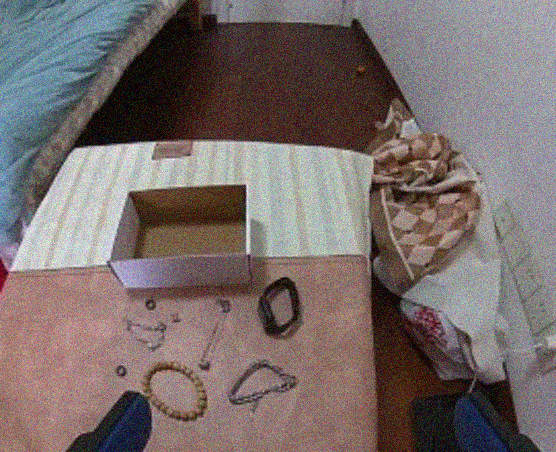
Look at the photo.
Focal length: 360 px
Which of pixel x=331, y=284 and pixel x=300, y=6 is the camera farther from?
Pixel x=300, y=6, it's more distant.
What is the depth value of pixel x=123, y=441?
84 mm from the camera.
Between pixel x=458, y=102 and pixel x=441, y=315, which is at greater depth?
Pixel x=458, y=102 is farther.
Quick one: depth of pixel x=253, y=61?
1861 mm or so.
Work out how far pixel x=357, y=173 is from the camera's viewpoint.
Looks like 646 mm.
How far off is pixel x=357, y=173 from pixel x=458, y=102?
675 mm
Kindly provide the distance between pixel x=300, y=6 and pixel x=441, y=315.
approx 2311 mm
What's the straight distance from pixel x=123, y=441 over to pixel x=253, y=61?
Roughly 2031 mm in a straight line.
